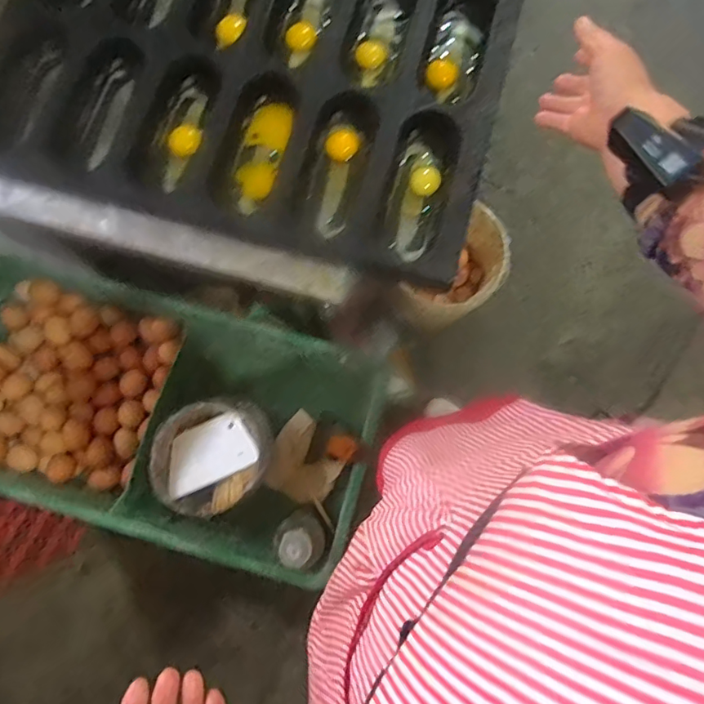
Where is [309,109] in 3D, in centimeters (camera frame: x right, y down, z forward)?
(-5.1, -28.8, 59.6)

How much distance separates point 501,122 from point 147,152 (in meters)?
1.080

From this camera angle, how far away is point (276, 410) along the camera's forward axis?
3.046 ft

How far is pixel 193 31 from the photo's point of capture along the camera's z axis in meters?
0.619

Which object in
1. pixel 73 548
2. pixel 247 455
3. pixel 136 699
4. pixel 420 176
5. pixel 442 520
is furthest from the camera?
pixel 73 548

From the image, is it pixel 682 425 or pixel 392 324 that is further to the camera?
pixel 392 324

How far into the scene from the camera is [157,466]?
79.8 cm

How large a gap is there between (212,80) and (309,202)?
0.682 feet

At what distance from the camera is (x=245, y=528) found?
2.662 ft

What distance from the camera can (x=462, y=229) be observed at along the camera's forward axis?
21.66 inches

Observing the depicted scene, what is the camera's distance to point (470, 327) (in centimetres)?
124.3

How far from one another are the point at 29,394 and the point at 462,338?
2.991 feet

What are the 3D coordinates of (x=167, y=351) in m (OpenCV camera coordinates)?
(-0.301, -0.001, 0.830)

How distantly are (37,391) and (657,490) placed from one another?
0.899 metres

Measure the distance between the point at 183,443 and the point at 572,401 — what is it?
33.89 inches

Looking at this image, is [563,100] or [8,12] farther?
[8,12]

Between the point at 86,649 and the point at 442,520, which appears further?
the point at 86,649

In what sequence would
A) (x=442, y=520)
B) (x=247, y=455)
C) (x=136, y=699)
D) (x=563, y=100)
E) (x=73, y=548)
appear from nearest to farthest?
(x=442, y=520)
(x=136, y=699)
(x=563, y=100)
(x=247, y=455)
(x=73, y=548)

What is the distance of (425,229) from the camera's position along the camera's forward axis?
0.581 m

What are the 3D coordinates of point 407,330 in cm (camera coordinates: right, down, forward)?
(14.3, -5.7, 132.7)

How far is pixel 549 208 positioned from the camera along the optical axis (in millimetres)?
1399

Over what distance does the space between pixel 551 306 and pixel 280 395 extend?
2.975 feet

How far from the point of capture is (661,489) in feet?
0.633
